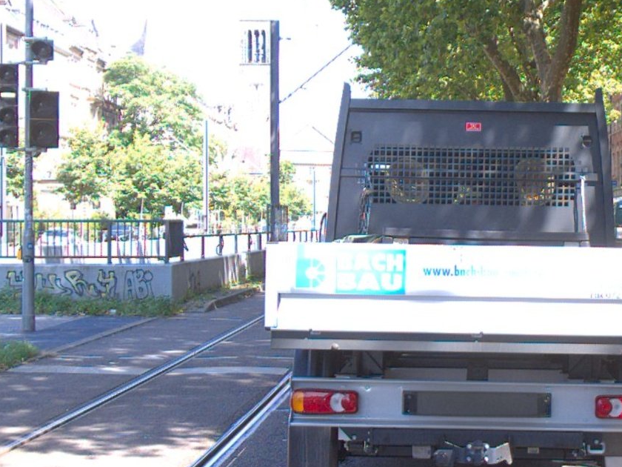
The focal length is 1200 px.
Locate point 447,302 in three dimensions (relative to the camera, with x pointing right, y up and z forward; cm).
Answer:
(65, -31, 570)

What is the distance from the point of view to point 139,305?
20.6m

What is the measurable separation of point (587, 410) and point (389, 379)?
3.77 ft

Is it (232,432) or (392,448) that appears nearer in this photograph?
(392,448)

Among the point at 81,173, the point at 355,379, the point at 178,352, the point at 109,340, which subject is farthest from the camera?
the point at 81,173

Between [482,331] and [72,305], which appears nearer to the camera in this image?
[482,331]

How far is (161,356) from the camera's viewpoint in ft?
46.0

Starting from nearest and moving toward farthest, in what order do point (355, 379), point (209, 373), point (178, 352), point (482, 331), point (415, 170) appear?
point (482, 331) → point (355, 379) → point (415, 170) → point (209, 373) → point (178, 352)

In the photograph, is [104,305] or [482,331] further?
[104,305]

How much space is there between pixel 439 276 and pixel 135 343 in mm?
10209

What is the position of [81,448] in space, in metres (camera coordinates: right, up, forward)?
(-1.54, -1.39, 8.41)

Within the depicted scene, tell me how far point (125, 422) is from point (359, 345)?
4027mm

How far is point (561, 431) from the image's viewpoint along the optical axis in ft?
19.9

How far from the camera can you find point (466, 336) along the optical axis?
224 inches

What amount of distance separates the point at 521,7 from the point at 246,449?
72.5 feet

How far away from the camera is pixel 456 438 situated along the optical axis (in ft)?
19.9

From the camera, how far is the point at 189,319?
62.7ft

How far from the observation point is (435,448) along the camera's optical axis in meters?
6.96

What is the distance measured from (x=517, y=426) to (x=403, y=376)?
109cm

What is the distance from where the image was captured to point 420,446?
6.90 m

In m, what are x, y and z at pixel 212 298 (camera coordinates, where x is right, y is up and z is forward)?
(-1.75, -1.11, 21.99)

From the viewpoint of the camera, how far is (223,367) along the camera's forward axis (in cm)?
1272

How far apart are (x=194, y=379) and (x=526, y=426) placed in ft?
20.2
